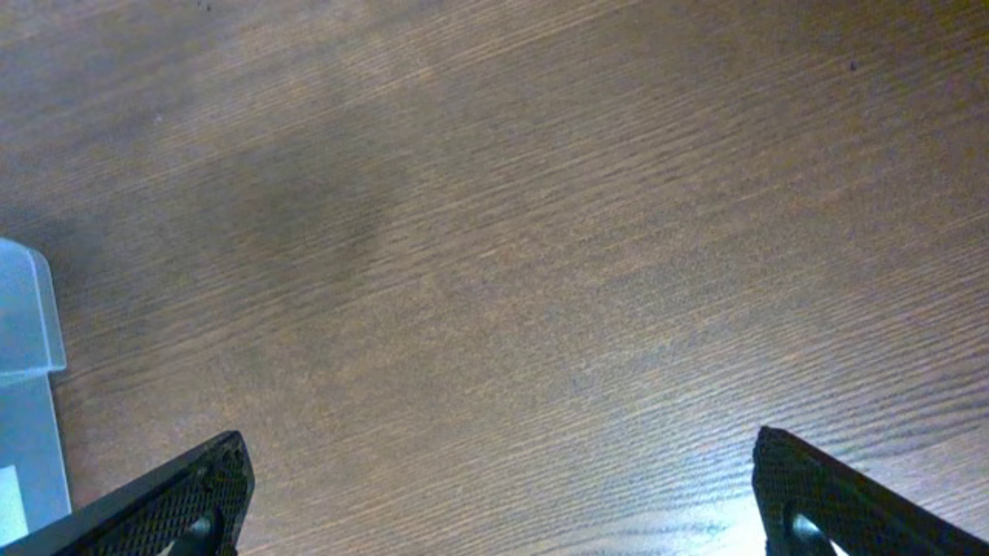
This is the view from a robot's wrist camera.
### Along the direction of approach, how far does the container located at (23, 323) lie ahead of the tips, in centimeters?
15cm more.

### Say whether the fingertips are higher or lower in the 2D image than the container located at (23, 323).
In the 2D image, the fingertips appear lower than the container located at (23, 323).

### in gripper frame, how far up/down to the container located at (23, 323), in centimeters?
Move 6cm down.

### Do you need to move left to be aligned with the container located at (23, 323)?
yes

